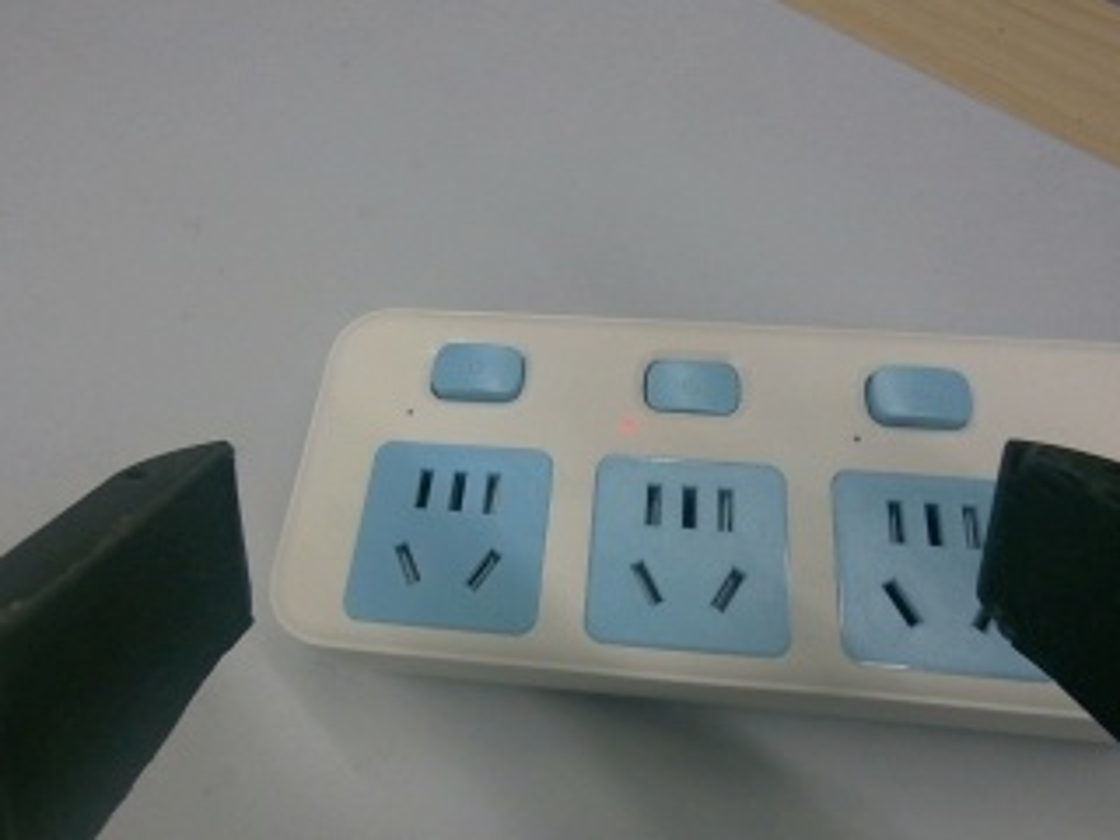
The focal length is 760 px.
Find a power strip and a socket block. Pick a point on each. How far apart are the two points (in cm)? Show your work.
Power strip: at (621, 505), depth ≈ 13.6 cm
Socket block: at (449, 544), depth ≈ 13.5 cm
Gap in the image plane ≈ 3.1 cm
Depth gap = 13.6 - 13.5 = 0.1 cm
Distance = √(gap in the image plane² + depth gap²) = √(3.1² + 0.1²) = 3.1 cm
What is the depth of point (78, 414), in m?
0.188
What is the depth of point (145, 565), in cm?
7.2
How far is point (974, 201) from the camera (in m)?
0.201
